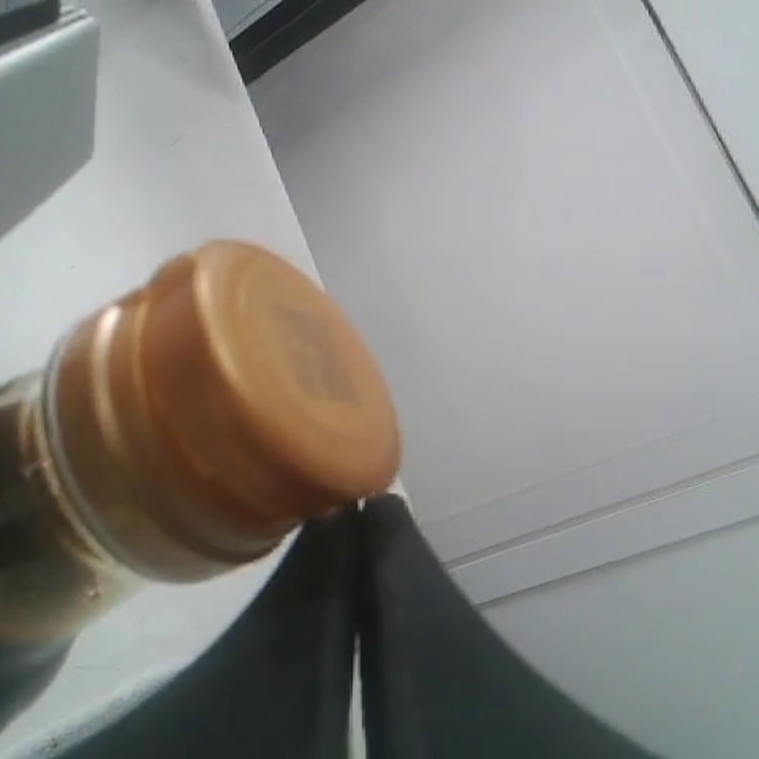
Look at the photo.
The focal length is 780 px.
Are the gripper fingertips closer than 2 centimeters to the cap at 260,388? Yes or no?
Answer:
no
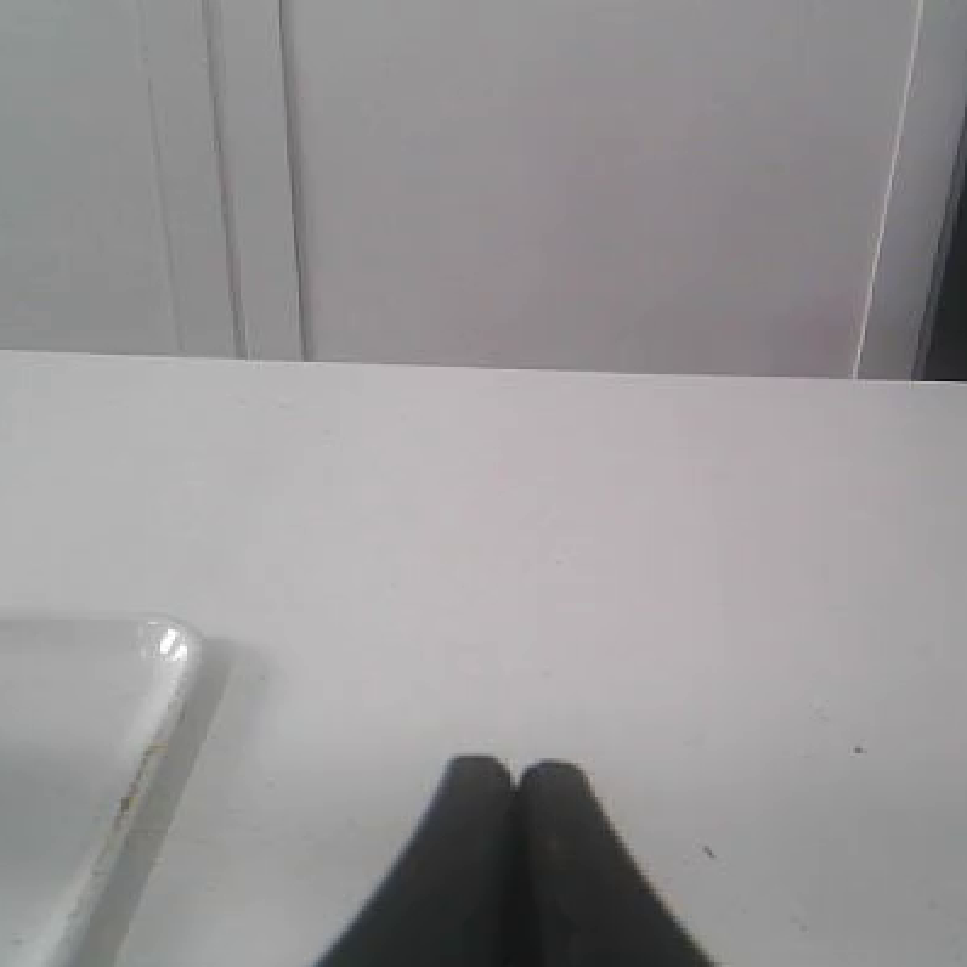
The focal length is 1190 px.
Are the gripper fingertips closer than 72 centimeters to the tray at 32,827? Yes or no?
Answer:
yes
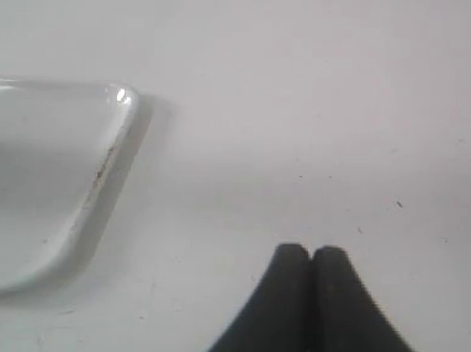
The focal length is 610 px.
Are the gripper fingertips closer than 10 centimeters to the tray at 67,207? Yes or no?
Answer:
no
